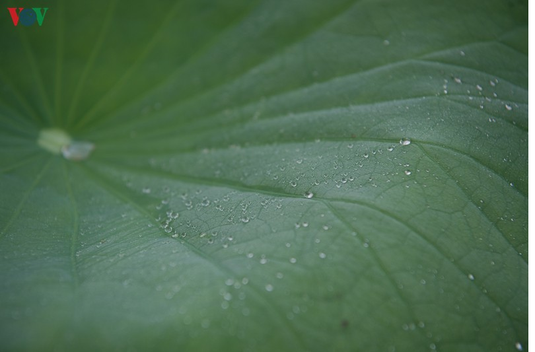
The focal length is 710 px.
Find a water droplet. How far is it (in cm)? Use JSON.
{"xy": [77, 150], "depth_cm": 30.3}
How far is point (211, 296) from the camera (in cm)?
22.6
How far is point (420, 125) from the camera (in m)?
0.27
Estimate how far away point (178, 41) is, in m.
0.31
